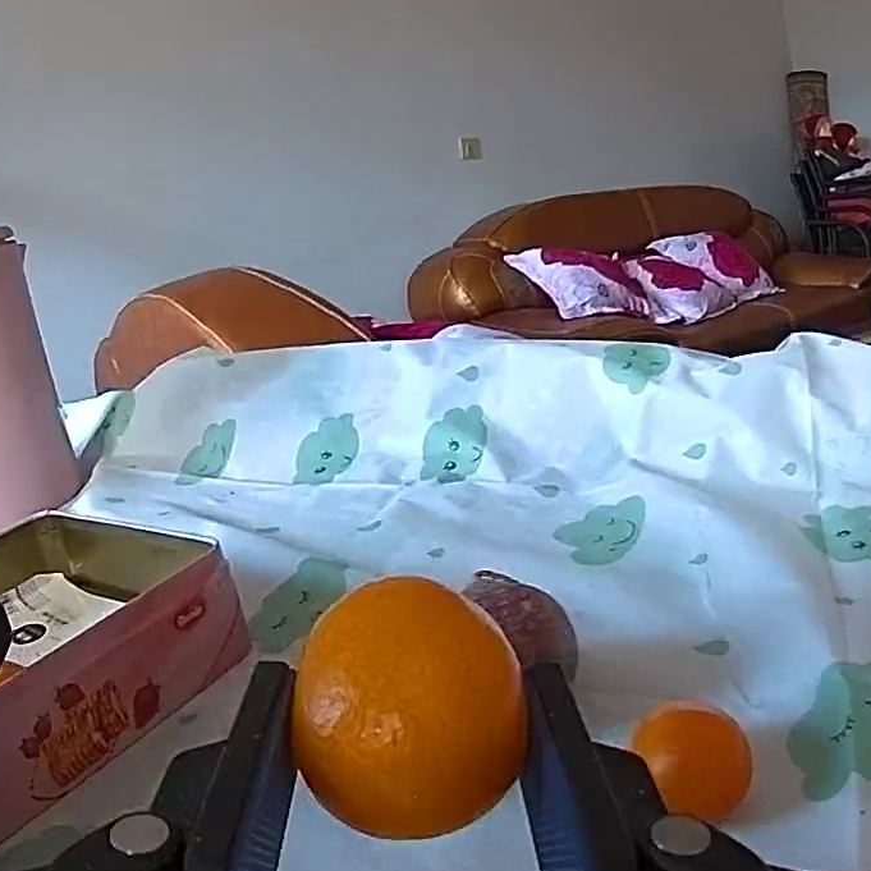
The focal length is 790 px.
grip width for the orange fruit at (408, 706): 3.2 centimetres.
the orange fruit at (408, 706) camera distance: 9.9 centimetres.
